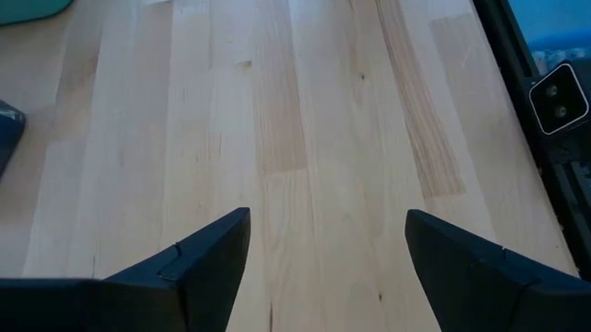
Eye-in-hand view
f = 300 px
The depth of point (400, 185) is 257 millimeters.
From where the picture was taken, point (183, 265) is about 65 millimeters away.
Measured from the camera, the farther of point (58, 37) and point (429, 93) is point (58, 37).
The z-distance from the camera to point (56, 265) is 284 millimeters.
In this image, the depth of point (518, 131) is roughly 256 millimeters.
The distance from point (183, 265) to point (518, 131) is 294 millimeters.
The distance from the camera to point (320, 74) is 306 millimeters.
